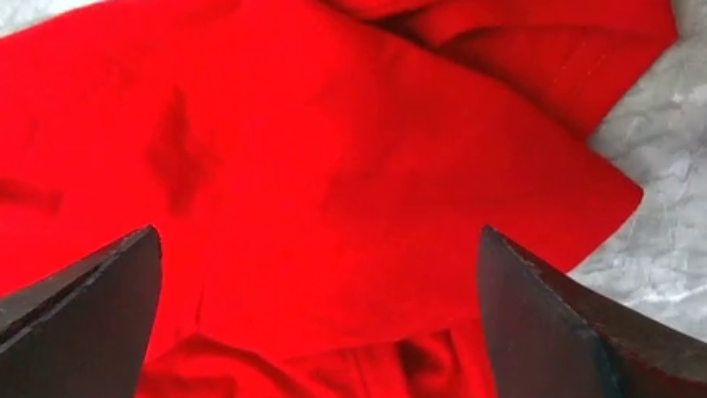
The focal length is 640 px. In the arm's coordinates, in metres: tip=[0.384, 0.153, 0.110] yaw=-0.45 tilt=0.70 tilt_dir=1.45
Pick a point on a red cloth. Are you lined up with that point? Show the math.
Red cloth: pixel (384, 75)
Where the gripper would land if it went straight down: (372, 183)
Error right in the image: about 0.004 m
Error up in the image: about 0.035 m
Image right, in the arm's axes = (cos(yaw), sin(yaw)) = (cos(-0.45), sin(-0.45)) = (0.900, -0.435)
Image up, in the arm's axes = (-sin(yaw), cos(yaw)) = (0.435, 0.900)
Move = error right * image right + error up * image up = 0.004 * (0.900, -0.435) + 0.035 * (0.435, 0.900) = (0.019, 0.030) m
New position = tip + move = (0.384, 0.153) + (0.019, 0.030) = (0.403, 0.183) m
Distance to move = sqrt(0.019^2 + 0.030^2) = 0.036 m
Lined up (within 0.02 m)? 0.036 >= 0.02, so no
